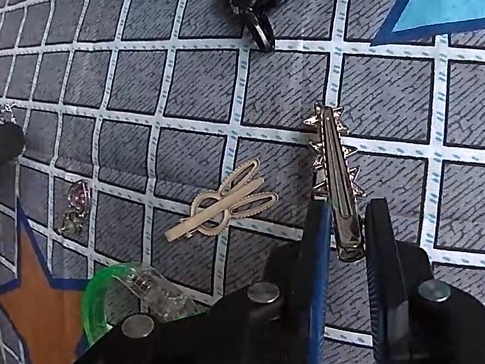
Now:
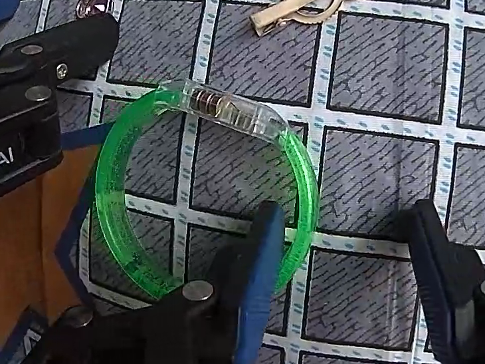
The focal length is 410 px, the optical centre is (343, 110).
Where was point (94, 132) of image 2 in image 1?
[90, 283]
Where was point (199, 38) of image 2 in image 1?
[143, 234]
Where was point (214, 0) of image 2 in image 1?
[150, 206]
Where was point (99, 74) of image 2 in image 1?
[90, 245]
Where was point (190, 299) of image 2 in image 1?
on the gripper
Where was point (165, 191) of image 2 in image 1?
hidden
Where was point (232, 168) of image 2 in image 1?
hidden
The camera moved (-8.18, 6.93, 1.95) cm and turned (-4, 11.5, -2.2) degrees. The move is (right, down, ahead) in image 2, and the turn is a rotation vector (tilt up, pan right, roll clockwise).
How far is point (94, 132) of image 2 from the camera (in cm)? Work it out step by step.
Match in image 1: (90, 283)
Lens distortion: too large to triangulate
Depth ≈ 13.4 cm
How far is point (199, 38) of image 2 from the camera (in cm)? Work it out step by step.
Match in image 1: (143, 234)
Lens distortion: too large to triangulate
Depth ≈ 13.6 cm
